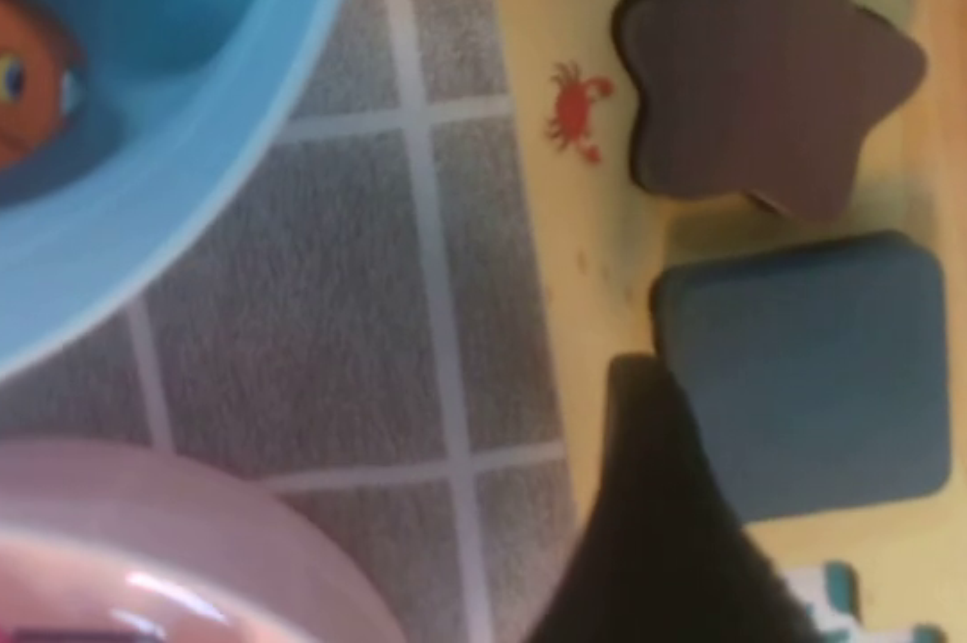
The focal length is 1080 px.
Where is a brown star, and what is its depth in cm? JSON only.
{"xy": [767, 70], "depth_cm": 13.1}
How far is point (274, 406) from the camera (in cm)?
14.7
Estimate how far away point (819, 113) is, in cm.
13.3
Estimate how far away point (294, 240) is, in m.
0.143
